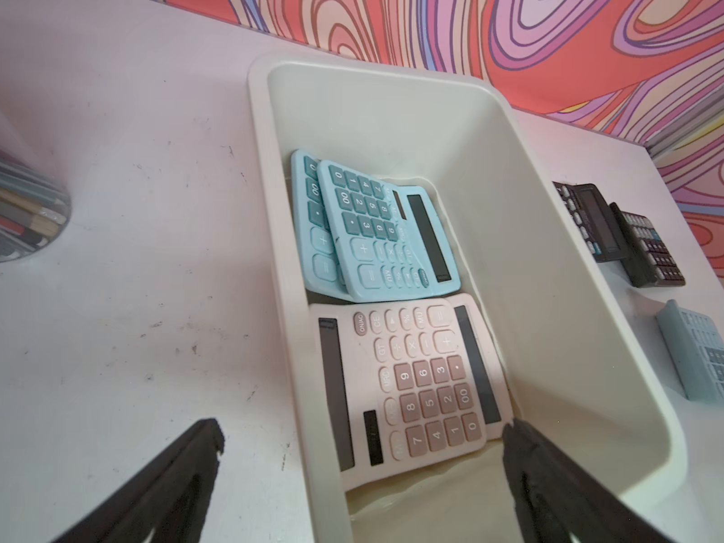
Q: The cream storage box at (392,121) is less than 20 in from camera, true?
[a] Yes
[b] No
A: [a] Yes
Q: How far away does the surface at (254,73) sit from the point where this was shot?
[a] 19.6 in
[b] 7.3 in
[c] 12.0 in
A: [b] 7.3 in
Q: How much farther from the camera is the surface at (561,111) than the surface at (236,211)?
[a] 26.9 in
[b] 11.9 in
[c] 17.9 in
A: [b] 11.9 in
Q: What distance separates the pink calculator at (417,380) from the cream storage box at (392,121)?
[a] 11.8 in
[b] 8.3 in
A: [b] 8.3 in
